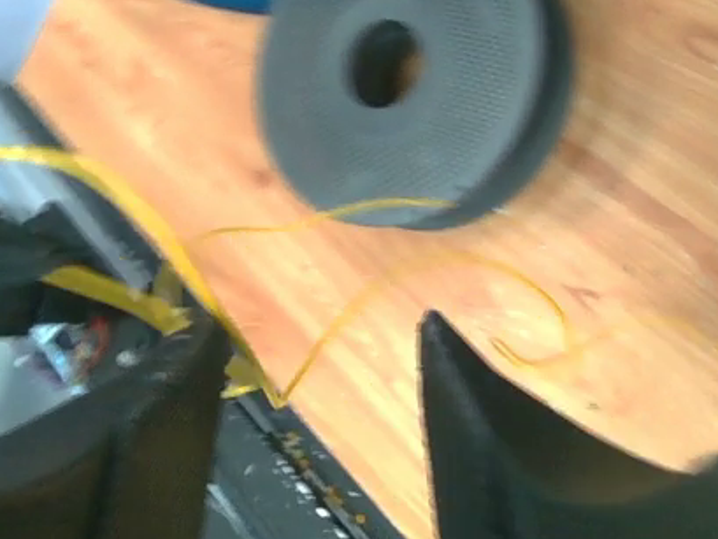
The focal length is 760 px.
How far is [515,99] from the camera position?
0.41m

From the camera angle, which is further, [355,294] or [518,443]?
[355,294]

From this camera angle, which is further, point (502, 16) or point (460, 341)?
point (502, 16)

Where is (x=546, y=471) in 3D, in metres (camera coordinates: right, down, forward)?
(0.018, 0.019, 0.073)

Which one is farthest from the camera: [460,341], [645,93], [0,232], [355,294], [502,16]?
[355,294]

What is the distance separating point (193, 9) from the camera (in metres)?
0.64

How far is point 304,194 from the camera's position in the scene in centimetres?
48.6

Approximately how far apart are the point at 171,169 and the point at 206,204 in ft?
0.18

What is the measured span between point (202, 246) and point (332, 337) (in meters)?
0.15

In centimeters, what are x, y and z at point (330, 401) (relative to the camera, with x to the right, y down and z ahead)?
(-2.1, 9.5, 55.2)

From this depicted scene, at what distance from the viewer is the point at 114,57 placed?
69.3cm

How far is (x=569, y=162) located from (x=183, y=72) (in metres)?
0.35

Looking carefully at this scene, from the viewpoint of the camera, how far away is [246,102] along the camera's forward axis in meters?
0.60

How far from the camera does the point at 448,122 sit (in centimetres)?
42.9

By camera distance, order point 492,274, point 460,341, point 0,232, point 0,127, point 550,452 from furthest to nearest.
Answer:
point 0,127 > point 492,274 > point 0,232 > point 460,341 > point 550,452

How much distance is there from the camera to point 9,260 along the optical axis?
17.6 cm

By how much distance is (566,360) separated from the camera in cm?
46.1

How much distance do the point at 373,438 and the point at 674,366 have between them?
20.7 cm

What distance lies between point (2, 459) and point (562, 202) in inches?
16.68

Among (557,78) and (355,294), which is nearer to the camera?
(557,78)

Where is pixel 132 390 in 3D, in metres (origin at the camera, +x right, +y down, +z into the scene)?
(-0.030, 0.016, 0.100)

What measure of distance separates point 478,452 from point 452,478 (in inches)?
0.47

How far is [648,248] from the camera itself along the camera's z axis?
436 mm
